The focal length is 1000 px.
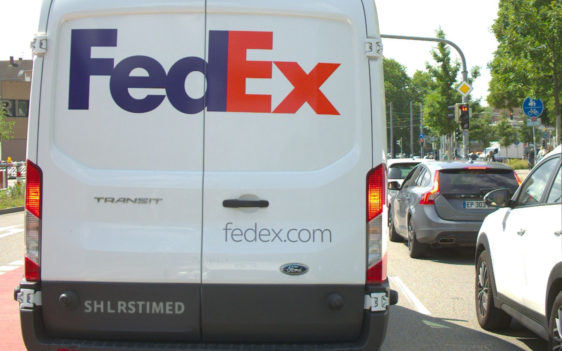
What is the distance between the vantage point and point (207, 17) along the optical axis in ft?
17.1

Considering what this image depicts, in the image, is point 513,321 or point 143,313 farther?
point 513,321

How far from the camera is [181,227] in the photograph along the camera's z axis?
5.17 m

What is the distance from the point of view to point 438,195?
14.3m

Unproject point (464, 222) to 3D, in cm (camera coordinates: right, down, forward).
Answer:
(262, 70, 1419)

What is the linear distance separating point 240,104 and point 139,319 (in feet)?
4.02

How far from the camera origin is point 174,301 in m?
5.11

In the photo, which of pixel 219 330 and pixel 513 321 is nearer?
pixel 219 330

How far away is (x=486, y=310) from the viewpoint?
8919 millimetres

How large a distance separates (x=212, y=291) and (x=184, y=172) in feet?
2.03

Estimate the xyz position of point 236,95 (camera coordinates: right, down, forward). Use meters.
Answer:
(-0.22, -0.39, 5.20)

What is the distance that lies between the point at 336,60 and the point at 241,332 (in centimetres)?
149

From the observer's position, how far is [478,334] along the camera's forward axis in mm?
8789

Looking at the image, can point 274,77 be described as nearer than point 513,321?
Yes

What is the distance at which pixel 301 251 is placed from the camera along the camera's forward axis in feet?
16.9

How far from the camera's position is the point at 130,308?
17.1 ft

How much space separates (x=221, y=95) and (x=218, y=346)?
4.20 ft

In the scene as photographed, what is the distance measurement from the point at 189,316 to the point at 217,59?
4.31 ft

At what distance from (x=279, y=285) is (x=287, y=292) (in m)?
0.06

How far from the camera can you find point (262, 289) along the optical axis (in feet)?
16.9

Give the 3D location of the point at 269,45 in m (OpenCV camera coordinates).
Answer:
(-0.05, -0.66, 5.26)
